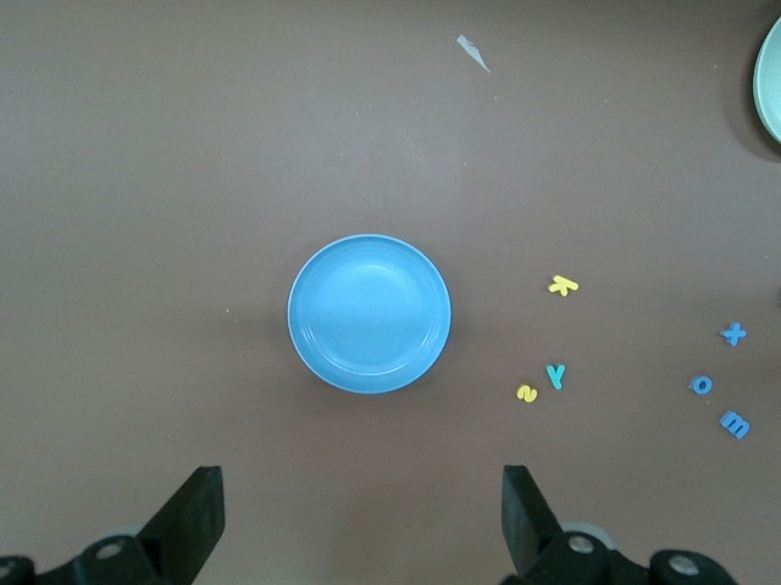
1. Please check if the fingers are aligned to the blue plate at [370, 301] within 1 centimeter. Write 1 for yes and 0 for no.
0
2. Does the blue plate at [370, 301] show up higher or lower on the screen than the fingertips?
Higher.
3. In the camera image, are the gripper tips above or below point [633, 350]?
Below.
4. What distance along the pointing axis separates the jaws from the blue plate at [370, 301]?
43.3 centimeters.
